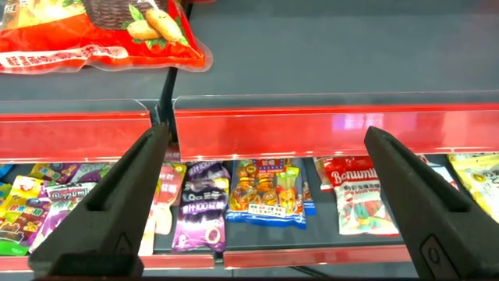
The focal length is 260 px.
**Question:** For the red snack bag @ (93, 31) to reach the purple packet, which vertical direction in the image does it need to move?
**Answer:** down

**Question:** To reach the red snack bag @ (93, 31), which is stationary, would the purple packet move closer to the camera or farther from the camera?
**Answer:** closer

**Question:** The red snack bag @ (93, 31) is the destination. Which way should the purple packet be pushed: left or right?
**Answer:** left

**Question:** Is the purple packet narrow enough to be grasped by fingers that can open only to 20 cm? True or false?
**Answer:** true

